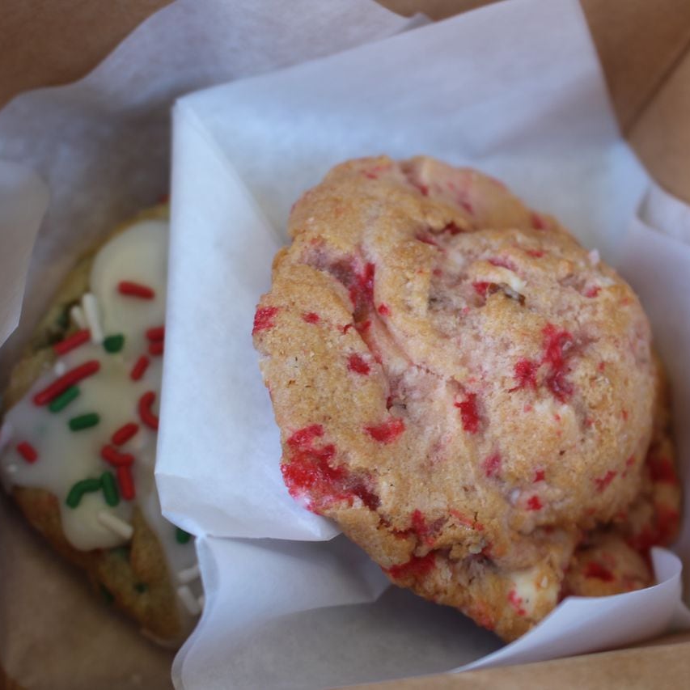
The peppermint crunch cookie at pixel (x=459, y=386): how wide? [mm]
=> around 70 millimeters
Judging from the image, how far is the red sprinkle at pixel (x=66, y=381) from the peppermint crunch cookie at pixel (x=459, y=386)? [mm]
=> around 71 millimeters
